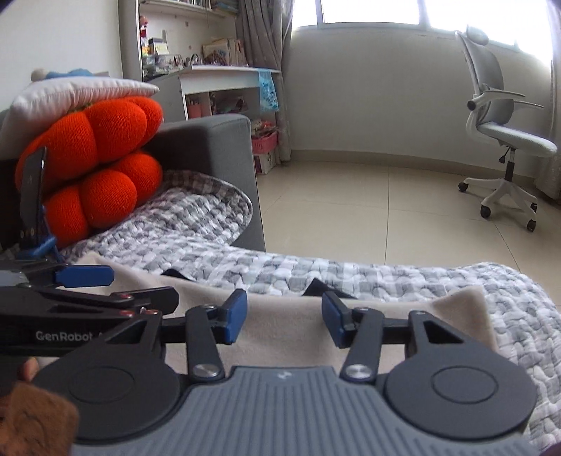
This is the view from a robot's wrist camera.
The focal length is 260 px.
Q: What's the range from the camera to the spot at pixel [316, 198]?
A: 55.2 inches
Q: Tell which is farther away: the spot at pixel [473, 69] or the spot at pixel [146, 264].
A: the spot at pixel [473, 69]
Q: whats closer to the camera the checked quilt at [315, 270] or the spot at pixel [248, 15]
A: the checked quilt at [315, 270]
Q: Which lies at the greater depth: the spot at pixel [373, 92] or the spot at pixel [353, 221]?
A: the spot at pixel [373, 92]
